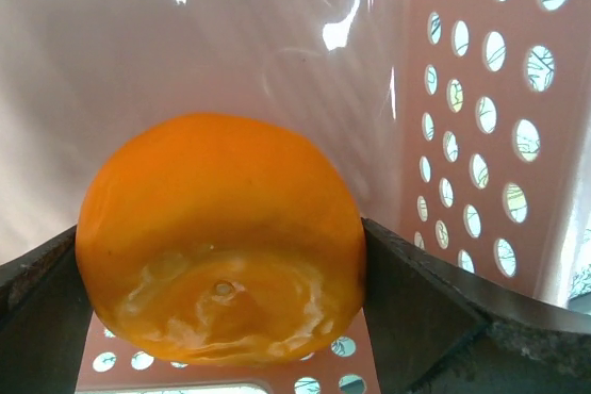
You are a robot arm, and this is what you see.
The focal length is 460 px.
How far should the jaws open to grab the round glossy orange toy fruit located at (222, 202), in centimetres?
Just about 7.3 cm.
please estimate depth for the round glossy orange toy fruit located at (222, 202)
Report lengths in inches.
Maybe 4.1 in.
